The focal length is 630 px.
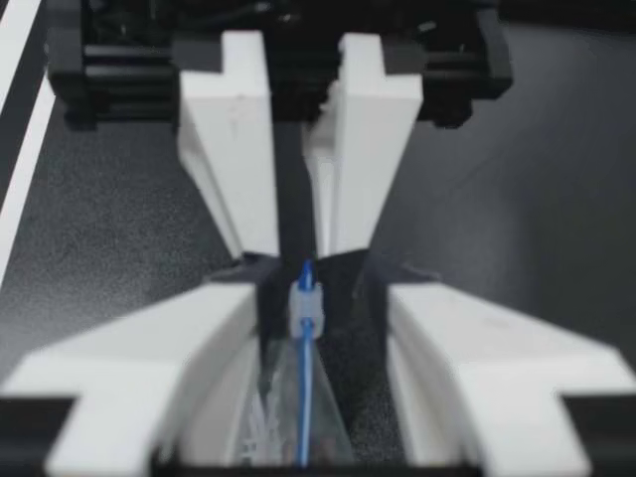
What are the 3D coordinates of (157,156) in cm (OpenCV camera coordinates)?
(-9.1, -5.3, 36.7)

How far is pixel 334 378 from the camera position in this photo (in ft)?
1.039

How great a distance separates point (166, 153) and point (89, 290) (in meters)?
0.094

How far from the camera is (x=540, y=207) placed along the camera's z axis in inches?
15.20

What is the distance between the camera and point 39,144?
362 mm

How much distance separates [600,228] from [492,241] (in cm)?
7.2

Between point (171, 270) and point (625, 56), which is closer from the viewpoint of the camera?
point (171, 270)

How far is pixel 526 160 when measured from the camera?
0.403 m

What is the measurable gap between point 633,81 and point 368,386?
30.6 cm

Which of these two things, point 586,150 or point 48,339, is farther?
point 586,150

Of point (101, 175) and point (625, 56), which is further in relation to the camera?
point (625, 56)

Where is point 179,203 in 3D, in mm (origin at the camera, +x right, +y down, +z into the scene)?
(-76, -25, 354)

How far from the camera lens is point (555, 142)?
413 millimetres

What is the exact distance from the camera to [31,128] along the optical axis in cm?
36.6

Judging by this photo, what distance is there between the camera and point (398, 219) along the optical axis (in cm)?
36.9

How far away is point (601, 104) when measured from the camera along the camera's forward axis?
1.432 feet

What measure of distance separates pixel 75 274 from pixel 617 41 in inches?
16.31

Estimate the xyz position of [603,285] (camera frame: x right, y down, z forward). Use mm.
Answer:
(166, 22, 365)

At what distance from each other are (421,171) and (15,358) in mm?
246

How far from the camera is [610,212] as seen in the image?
39.2 centimetres

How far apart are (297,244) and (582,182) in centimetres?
19.0
